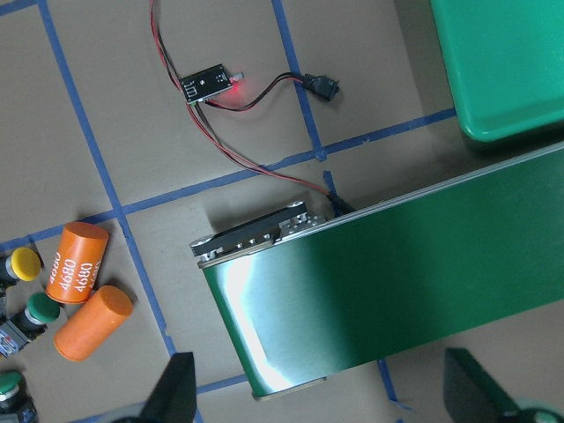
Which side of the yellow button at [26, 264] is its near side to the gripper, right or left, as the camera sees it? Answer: right
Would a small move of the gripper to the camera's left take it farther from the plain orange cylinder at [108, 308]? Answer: no
